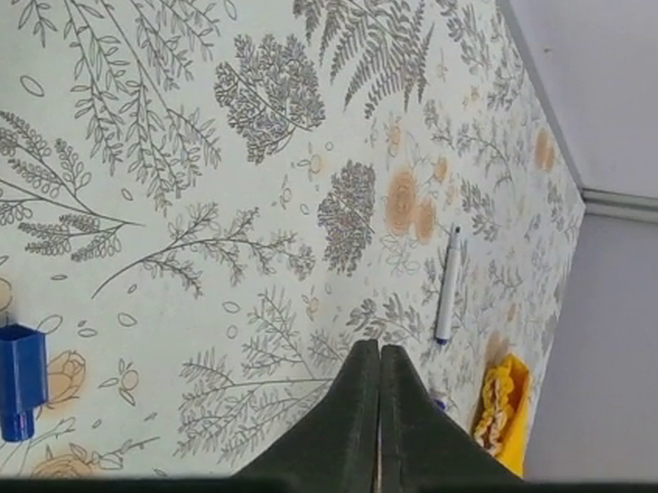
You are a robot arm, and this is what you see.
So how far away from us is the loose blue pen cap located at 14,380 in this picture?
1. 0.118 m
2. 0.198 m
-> 2
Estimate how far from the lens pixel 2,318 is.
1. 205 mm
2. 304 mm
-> 1
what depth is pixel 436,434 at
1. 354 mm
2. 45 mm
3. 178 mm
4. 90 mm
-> 4
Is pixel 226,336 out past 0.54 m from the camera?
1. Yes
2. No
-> 2
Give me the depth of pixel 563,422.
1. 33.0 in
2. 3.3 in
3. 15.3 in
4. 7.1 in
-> 1
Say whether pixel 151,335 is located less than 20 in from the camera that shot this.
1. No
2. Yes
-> 2
